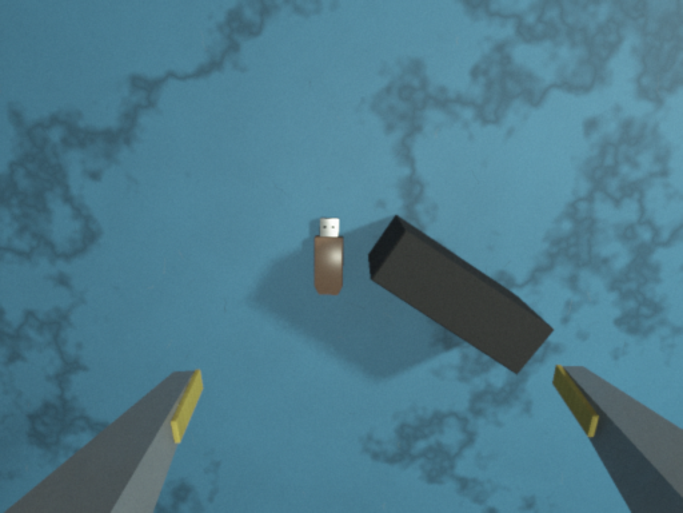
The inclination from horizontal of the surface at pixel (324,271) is 0°.
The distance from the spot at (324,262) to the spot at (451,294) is 8.9 cm.
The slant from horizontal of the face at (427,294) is 0°.
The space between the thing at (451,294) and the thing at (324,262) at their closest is 1.6 cm.
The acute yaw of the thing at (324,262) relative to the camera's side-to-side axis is 89°.
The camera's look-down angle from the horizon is 77°.
